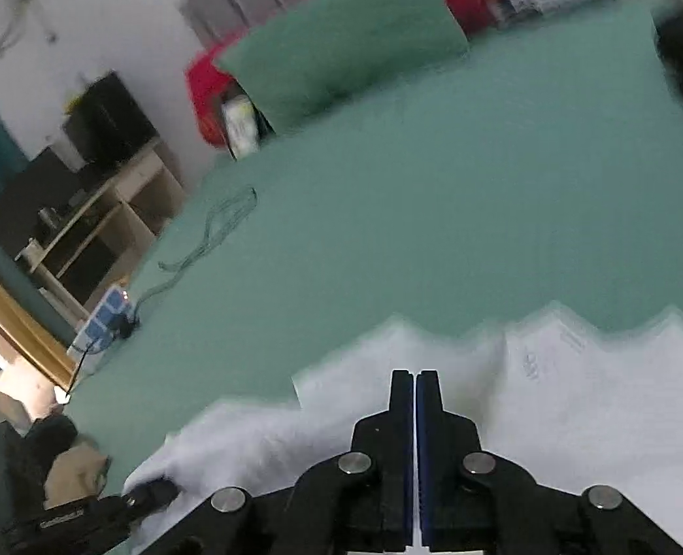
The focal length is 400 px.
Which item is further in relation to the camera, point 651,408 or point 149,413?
point 149,413

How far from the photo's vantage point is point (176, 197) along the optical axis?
181.2cm

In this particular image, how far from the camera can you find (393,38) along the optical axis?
32.75 inches

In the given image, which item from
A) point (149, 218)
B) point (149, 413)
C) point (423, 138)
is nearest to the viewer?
point (149, 413)

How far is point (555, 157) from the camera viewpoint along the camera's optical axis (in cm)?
34.7

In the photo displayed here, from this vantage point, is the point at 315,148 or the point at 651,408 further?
the point at 315,148

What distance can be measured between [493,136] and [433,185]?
107 mm

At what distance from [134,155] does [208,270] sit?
4.240 feet

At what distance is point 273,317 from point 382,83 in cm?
72.7

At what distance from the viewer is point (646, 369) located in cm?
17.0

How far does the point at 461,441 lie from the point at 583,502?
0.112 ft

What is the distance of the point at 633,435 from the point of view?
0.150 meters

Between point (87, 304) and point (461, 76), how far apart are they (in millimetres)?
1682

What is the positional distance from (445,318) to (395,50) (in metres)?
0.797

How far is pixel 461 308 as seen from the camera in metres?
0.289

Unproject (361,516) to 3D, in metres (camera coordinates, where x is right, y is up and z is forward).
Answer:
(0.002, -0.047, 0.070)

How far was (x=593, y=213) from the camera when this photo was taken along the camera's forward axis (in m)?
0.271

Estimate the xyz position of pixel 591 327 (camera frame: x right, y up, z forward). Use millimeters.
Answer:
(152, -31, 211)

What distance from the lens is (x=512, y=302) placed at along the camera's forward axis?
0.862 feet

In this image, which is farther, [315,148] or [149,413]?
[315,148]

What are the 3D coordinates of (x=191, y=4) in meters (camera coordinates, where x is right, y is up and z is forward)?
(-0.695, 1.144, 1.351)

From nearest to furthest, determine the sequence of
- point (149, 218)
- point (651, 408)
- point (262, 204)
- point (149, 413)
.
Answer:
point (651, 408) < point (149, 413) < point (262, 204) < point (149, 218)

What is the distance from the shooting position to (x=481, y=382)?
0.218m
